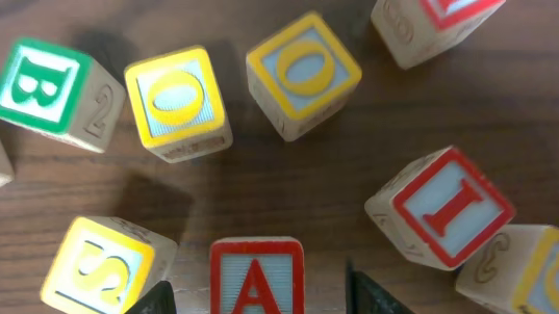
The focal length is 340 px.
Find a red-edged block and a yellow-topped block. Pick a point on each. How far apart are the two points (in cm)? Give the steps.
Red-edged block: at (257, 264), depth ≈ 10.6 cm
Yellow-topped block: at (183, 125), depth ≈ 11.3 cm
Offset in the image plane ≈ 5.1 cm
Depth offset = 11.3 - 10.6 = 0.7 cm
Distance = sqrt(offset in the image plane^2 + depth offset^2) = sqrt(5.1^2 + 0.7^2) = 5.1 cm
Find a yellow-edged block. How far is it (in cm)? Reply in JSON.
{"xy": [303, 69], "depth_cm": 11.4}
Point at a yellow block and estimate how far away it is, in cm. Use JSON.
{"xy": [102, 264], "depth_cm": 10.7}
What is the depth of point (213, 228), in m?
0.14
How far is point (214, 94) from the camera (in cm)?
11.4
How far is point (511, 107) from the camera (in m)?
0.14
